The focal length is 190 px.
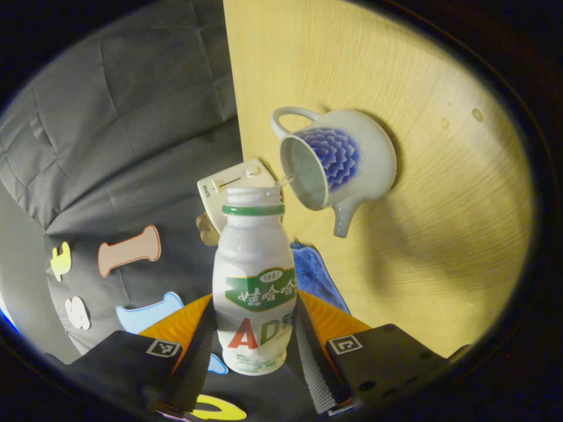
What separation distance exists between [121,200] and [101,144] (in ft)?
0.956

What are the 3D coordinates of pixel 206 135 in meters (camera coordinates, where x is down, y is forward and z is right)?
(-0.343, 0.646, -0.282)

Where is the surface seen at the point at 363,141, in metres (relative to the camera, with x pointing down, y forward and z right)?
(-0.060, 0.128, 0.066)

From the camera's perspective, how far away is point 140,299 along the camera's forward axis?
41.5 centimetres

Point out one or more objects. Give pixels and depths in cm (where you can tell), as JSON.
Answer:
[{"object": "wooden table", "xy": [436, 234]}, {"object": "teapot", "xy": [337, 159], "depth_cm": 12.7}, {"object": "water bottle", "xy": [256, 281]}]

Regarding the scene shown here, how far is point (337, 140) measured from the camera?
0.129m

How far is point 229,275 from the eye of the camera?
96 millimetres

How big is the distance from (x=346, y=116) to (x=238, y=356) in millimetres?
232

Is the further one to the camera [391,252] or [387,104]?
[391,252]

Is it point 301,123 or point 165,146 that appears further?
point 165,146

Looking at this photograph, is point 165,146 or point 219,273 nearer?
point 219,273

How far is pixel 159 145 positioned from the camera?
0.567 metres

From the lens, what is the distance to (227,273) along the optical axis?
0.097 metres

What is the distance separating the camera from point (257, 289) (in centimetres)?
9.6

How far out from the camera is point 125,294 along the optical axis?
408 mm

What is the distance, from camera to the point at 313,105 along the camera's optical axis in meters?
0.209

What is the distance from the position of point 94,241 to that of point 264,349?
0.845 m

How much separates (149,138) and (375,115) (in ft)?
2.358
